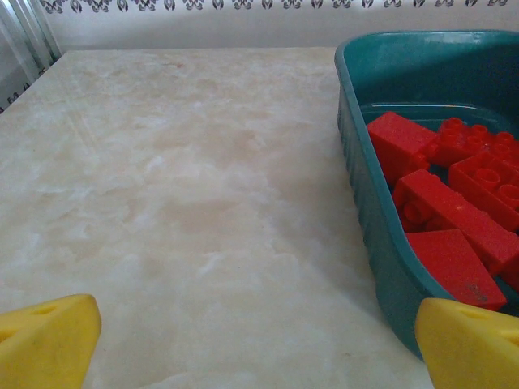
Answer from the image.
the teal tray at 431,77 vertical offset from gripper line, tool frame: Up 46 mm.
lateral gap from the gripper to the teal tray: Right 145 mm.
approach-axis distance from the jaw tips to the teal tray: 211 mm.
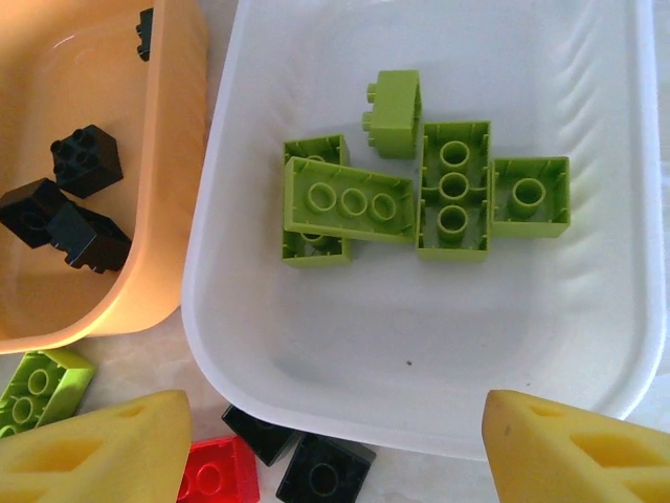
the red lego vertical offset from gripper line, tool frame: Down 95 mm.
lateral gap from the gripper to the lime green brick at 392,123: Right 26 mm.
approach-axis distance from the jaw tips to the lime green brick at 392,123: 131 mm.
